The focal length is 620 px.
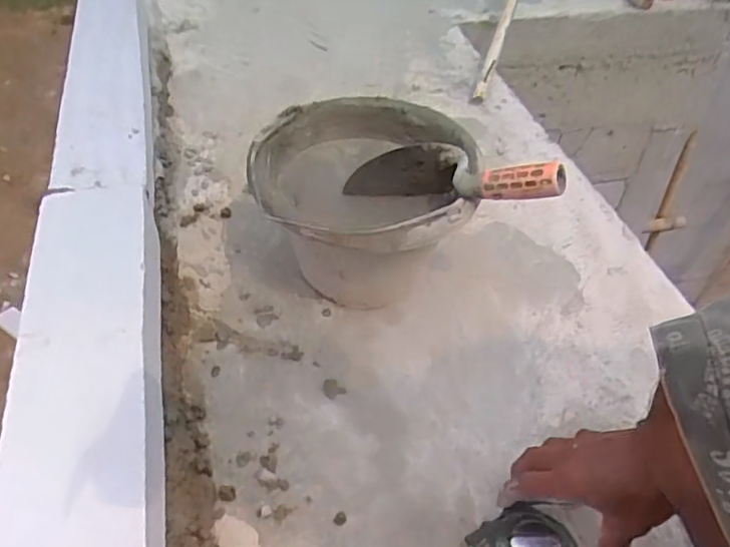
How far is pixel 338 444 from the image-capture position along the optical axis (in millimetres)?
610

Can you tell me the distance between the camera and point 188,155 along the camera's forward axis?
90.4 centimetres

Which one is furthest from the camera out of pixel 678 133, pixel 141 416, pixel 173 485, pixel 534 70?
pixel 678 133

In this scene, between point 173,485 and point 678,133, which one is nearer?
point 173,485

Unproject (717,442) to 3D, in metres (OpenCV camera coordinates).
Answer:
(0.127, 0.061, 0.224)

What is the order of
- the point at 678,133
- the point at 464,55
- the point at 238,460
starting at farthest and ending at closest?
1. the point at 678,133
2. the point at 464,55
3. the point at 238,460

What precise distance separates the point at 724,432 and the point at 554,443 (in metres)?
0.34

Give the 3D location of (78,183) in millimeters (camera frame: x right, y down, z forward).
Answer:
(-305, -96, 664)

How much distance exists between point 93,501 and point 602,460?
0.37m

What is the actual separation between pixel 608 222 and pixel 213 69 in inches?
27.68

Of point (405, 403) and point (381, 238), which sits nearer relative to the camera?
point (381, 238)

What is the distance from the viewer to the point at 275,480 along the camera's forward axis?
575 mm

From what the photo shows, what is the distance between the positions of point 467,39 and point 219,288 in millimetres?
766

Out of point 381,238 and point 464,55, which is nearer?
point 381,238

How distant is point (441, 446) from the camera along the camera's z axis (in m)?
0.61

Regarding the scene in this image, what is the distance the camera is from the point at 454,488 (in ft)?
1.92

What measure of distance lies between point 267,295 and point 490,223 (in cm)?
31.6

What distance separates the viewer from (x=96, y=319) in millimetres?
522

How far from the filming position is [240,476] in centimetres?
57.7

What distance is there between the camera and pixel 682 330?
23.2cm

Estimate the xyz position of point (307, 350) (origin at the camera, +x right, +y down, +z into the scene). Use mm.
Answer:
(-63, 84, 678)

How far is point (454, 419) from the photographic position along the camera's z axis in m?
0.63

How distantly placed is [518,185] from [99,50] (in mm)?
619
